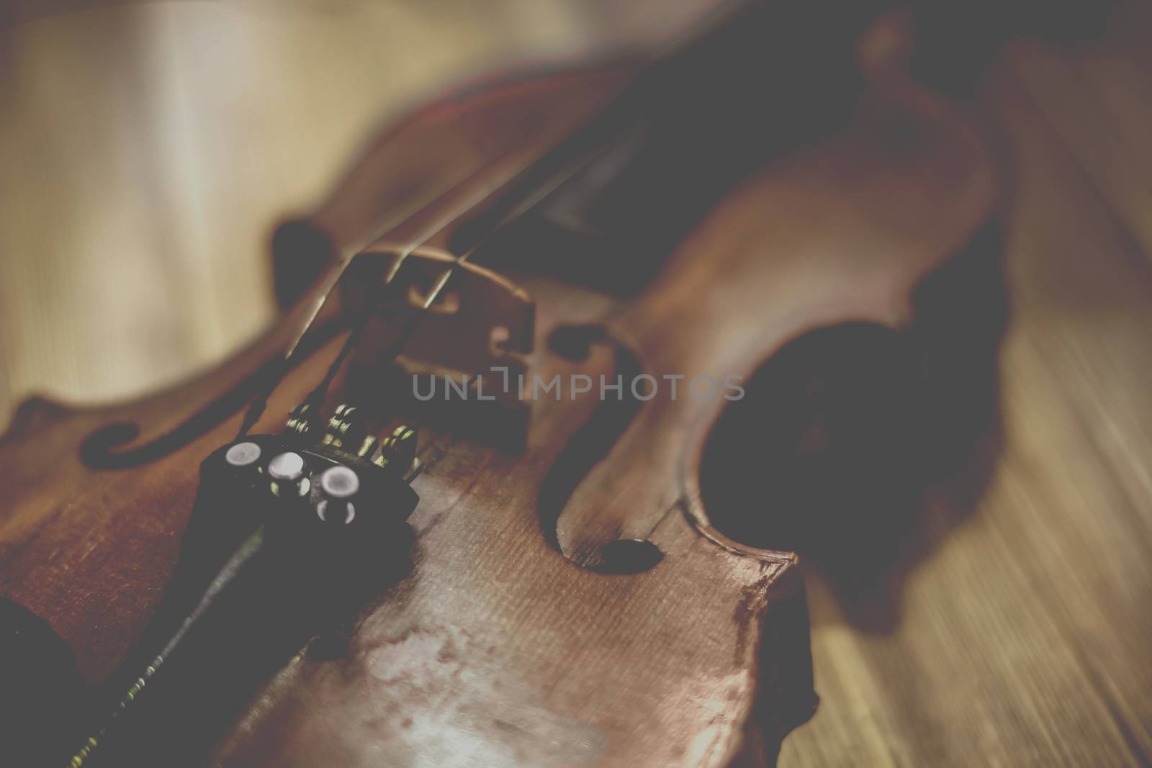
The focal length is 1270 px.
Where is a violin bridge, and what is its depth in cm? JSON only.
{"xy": [448, 345], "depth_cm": 22.4}
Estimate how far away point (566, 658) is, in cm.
18.9
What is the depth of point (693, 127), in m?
0.30
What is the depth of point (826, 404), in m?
0.26
